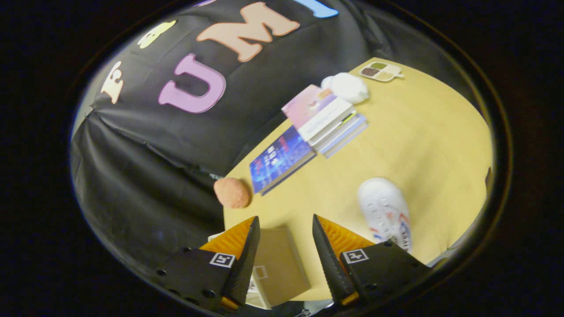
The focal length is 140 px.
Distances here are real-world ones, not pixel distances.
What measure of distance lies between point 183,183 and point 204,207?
206 mm

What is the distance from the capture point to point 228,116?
0.67m

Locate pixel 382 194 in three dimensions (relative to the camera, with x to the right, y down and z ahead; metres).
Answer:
(0.184, 0.067, 0.226)

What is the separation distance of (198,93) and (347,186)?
30.62 inches

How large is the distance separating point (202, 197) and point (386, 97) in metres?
1.03

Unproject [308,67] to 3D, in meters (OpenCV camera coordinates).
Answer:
(0.111, -0.542, 0.543)

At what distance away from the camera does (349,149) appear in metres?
0.38

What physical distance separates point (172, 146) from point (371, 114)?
98.0 centimetres

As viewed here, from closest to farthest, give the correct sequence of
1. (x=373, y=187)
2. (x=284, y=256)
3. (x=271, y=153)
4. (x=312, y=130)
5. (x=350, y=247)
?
(x=350, y=247), (x=373, y=187), (x=284, y=256), (x=312, y=130), (x=271, y=153)

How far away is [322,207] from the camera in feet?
1.14

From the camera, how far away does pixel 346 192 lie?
0.33 m

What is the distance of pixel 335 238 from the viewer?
0.09 meters

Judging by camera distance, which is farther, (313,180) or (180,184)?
(180,184)

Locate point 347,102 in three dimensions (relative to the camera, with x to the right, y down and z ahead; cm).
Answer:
(16.4, -19.0, 32.8)

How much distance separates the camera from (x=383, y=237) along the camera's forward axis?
0.598 feet

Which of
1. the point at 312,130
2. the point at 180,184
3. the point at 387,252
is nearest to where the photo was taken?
the point at 387,252

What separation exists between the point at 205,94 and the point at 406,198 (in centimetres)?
87.3

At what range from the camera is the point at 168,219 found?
483 millimetres

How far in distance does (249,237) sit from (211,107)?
29.01 inches

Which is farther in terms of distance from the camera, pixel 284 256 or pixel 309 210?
pixel 309 210

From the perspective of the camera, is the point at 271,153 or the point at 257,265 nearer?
the point at 257,265

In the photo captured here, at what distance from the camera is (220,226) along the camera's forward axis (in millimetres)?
688

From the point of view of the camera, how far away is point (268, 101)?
0.66m
